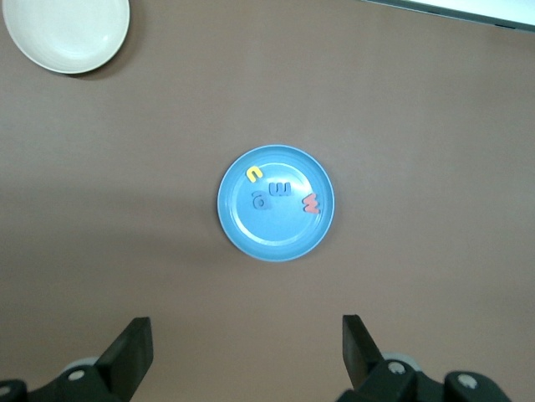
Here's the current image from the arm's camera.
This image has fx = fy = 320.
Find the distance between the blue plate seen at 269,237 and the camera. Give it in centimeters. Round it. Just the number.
57
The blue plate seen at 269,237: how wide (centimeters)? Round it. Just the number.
20
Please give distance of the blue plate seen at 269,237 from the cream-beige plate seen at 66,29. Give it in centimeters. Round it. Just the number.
49
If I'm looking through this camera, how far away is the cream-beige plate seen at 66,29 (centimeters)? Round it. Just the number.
54
